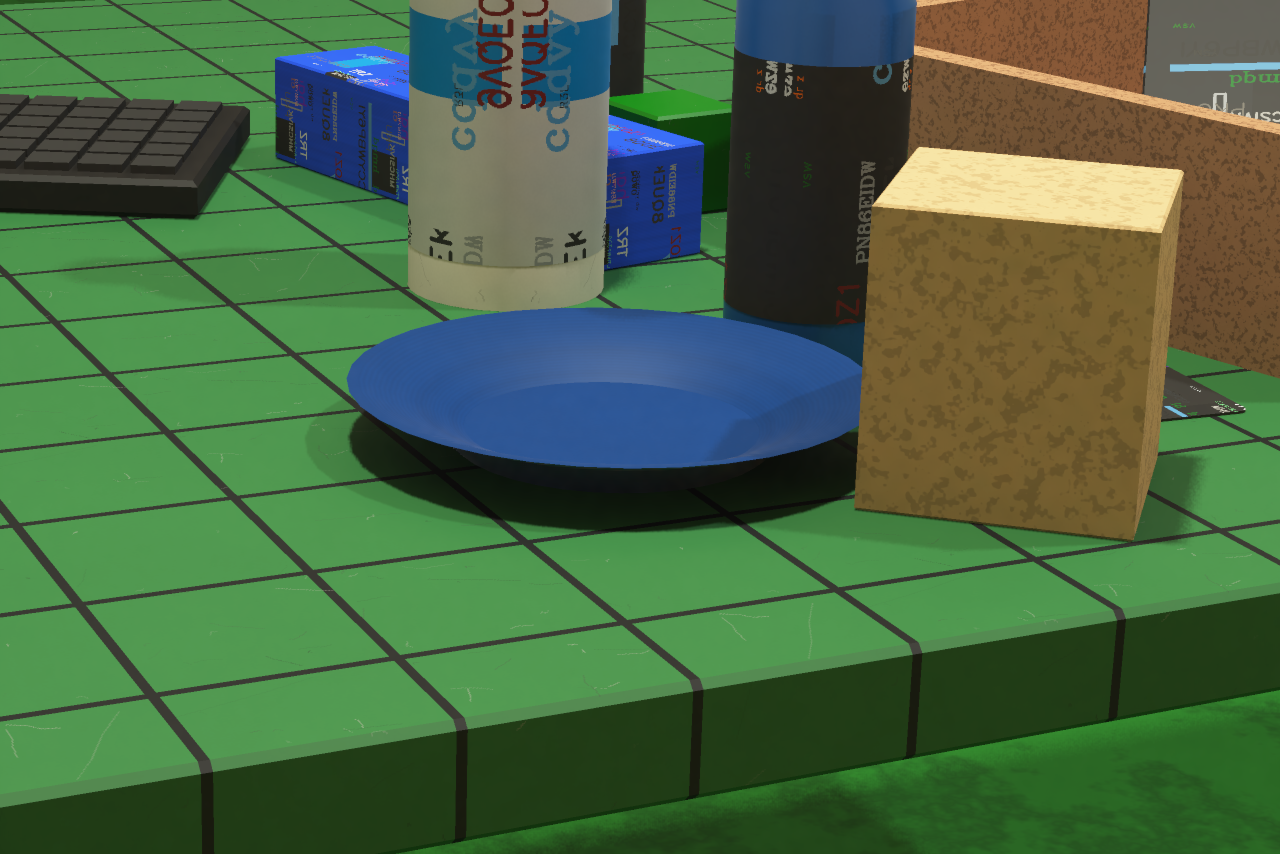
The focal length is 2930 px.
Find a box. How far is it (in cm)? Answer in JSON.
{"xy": [1017, 341], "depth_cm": 75.1}
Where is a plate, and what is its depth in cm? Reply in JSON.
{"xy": [610, 395], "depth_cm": 85.1}
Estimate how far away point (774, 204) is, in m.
0.881
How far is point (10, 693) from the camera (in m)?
0.646
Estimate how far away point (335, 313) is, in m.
0.937
